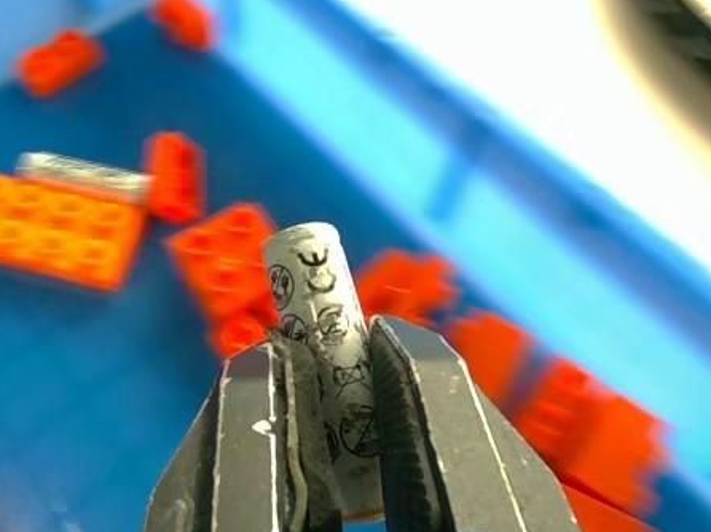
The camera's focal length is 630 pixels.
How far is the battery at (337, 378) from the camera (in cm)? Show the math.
Physical size ≈ 4.8 cm
Edge pixels: (294, 226), (378, 518)
Size in pixels = sqrt((378 - 294)^2 + (518 - 226)^2) = 304 px
Depth = focal length * physical size / size in pixels = 630 * 4.8 / 304 = 9.9 cm
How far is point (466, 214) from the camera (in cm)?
20.3
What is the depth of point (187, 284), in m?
0.219
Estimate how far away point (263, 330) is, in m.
0.198
